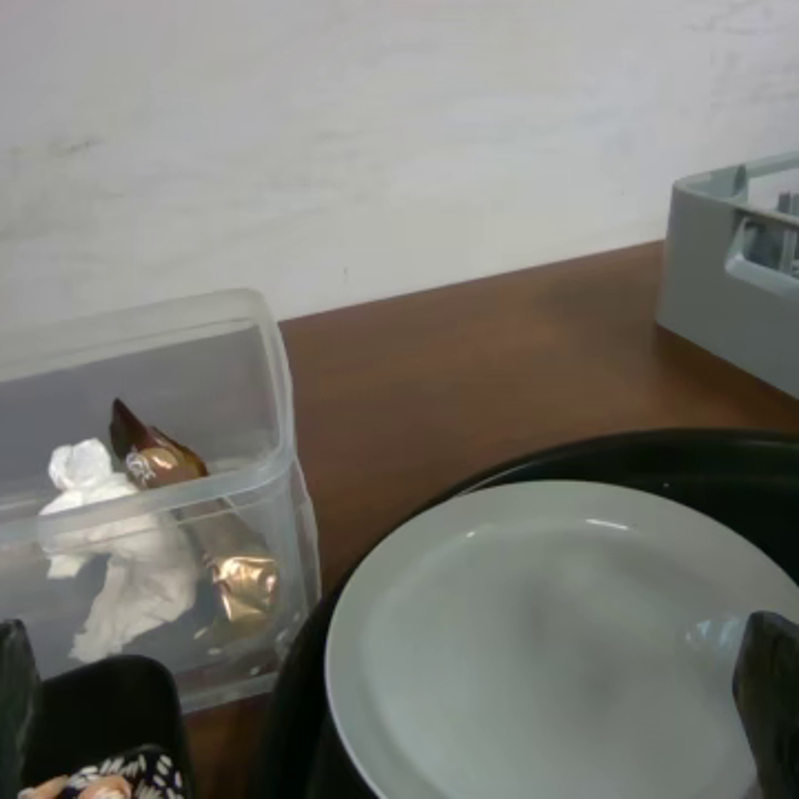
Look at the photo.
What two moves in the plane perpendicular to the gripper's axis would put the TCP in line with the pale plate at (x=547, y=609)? right: 6.7 cm; down: 14.5 cm
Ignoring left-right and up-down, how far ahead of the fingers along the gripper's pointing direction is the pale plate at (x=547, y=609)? 16.9 cm
